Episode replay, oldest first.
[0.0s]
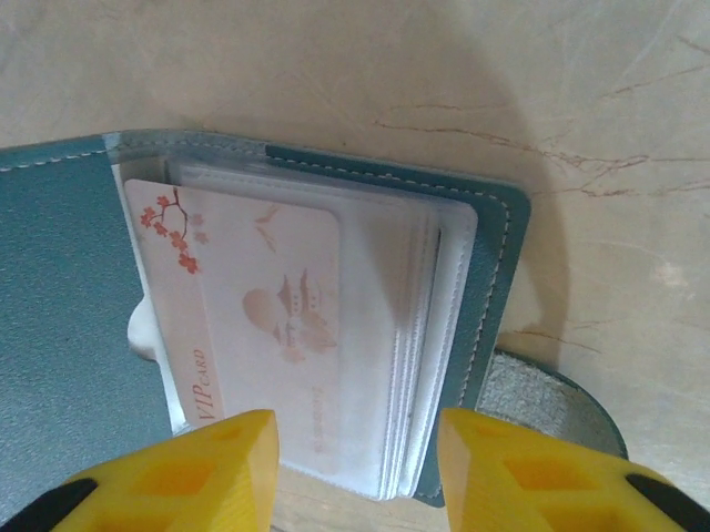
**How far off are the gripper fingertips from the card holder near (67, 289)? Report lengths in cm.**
Distance is 7.5 centimeters.

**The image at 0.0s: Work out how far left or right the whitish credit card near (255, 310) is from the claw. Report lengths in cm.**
That's 2.5 centimeters left.

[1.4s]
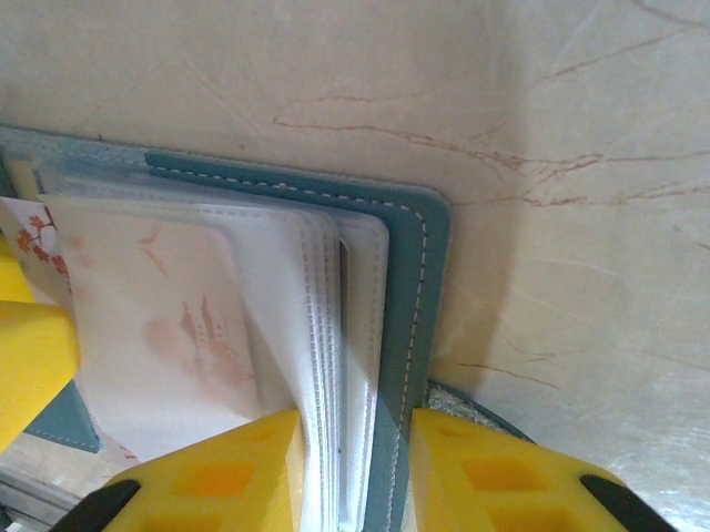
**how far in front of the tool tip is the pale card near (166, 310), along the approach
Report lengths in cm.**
I'd say 0.5 centimeters.

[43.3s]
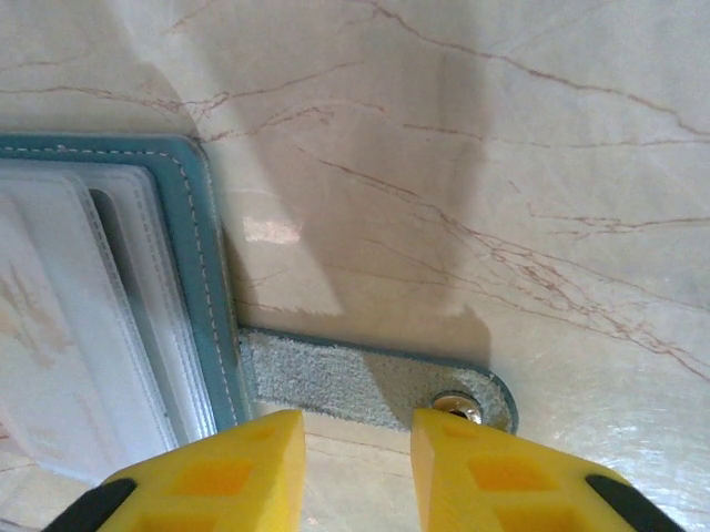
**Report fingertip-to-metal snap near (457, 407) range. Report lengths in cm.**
The fingertips are 2.2 centimeters from the metal snap near (457, 407).

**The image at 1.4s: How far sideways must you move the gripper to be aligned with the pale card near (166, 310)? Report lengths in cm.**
Around 3.8 centimeters left.

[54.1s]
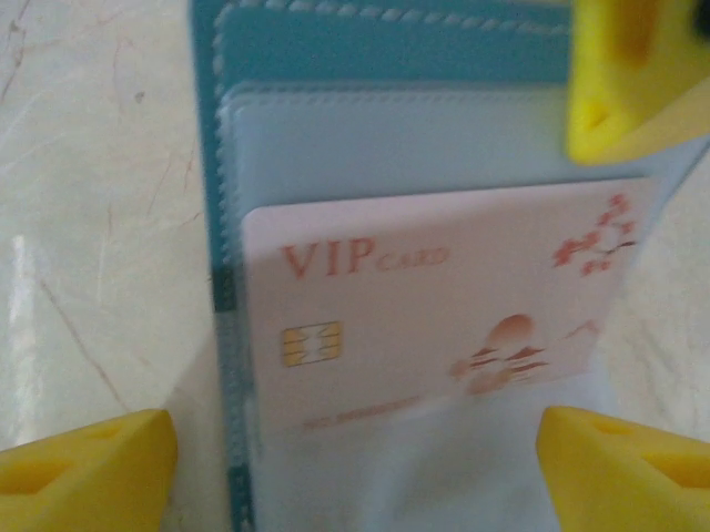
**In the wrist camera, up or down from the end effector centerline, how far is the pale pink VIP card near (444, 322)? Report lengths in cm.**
Offset is 2.0 centimeters up.

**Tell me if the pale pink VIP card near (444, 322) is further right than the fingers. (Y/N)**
Y

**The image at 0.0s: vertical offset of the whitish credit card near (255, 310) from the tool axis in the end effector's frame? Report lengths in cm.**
About 1.5 centimeters up.

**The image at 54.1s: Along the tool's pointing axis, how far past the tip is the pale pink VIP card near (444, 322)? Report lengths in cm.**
1.1 centimeters from the fingertips.

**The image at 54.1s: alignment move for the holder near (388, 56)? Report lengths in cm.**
Approximately 0.4 centimeters right and 7.2 centimeters up.

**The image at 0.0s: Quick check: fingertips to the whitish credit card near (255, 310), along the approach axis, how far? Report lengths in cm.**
Something like 2.5 centimeters.

